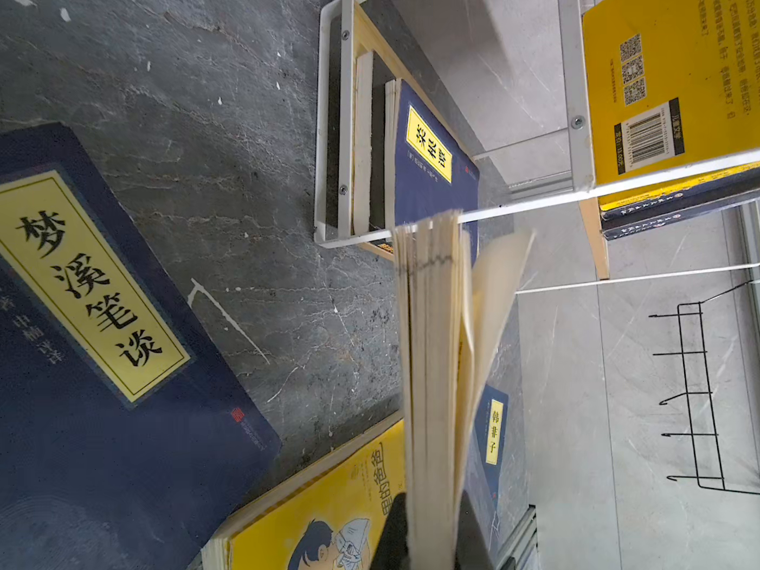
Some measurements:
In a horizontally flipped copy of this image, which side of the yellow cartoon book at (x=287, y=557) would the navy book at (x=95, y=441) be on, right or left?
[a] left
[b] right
[b] right
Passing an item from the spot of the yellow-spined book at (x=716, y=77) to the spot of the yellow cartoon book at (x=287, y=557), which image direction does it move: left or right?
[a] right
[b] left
[b] left
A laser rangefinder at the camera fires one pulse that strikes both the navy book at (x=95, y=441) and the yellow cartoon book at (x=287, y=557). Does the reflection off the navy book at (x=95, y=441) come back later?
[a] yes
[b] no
[b] no
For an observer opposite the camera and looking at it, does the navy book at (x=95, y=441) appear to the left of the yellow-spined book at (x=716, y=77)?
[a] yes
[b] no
[b] no
